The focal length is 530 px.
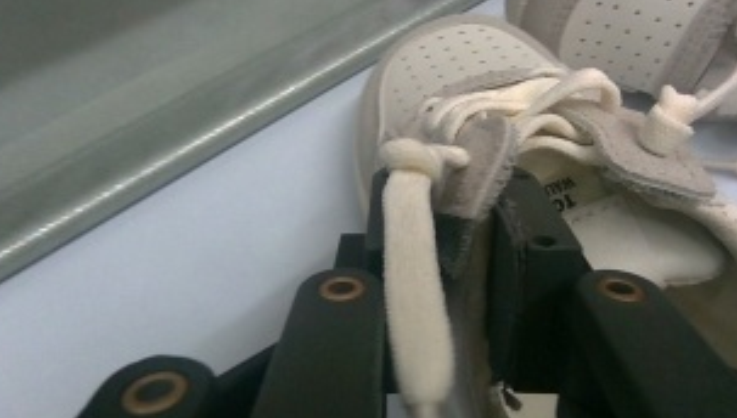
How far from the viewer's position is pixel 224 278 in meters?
0.161

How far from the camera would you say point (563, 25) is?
15.6 centimetres

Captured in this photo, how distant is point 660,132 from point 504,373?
0.173 feet

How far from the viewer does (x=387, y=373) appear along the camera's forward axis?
0.218 feet

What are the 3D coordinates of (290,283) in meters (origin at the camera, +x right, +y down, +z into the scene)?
(-0.023, 0.022, 0.159)

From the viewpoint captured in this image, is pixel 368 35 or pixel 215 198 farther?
pixel 368 35

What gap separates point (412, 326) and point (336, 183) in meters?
0.111

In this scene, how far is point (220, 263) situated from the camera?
0.164 m

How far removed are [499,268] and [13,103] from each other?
0.191 m

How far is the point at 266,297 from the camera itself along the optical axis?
0.516ft

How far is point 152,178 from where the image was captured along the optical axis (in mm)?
176

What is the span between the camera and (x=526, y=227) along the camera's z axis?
0.270 ft

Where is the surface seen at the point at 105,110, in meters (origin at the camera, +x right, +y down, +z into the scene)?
(-0.093, -0.035, 0.191)

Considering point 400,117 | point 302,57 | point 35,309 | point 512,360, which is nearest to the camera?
point 512,360

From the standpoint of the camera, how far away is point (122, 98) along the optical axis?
19.4 centimetres

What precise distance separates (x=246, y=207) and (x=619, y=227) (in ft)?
0.377

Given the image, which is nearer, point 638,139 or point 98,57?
point 638,139

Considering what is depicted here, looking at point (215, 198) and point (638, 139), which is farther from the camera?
point (215, 198)

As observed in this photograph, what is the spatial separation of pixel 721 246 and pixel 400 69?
0.091 m

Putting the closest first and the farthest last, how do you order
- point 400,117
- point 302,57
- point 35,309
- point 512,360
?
point 512,360 < point 400,117 < point 35,309 < point 302,57

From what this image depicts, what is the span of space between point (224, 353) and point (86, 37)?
0.143m

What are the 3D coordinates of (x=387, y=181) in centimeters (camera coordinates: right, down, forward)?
(0.4, -0.5, 9.2)

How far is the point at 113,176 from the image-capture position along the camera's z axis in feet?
0.577
